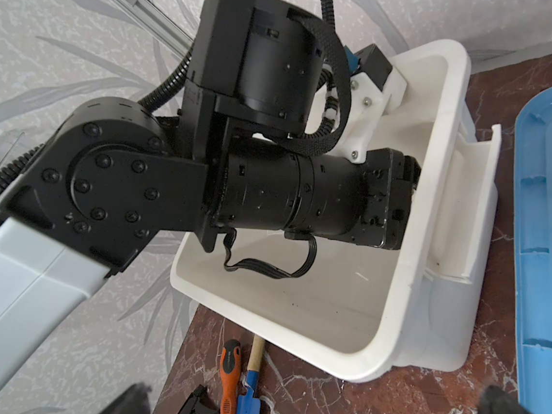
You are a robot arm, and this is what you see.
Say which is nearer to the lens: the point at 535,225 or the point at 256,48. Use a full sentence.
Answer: In the depth comparison of the point at 535,225 and the point at 256,48, the closer one is the point at 256,48.
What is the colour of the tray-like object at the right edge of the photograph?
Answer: The object at the right edge is light blue.
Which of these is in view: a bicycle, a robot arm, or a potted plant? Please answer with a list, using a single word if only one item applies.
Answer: Arm
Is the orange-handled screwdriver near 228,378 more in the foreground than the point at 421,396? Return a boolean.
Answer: False
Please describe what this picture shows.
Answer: The picture shows a black and white robotic arm reaching over an empty-looking white plastic bin on a reddish-brown marble-patterned surface, with several hand tools lying nearby and patterned wallpaper behind.
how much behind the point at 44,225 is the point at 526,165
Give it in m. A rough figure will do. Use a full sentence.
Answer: Seen from the camera, the point at 526,165 lies further off than the point at 44,225 by about 0.15 m.
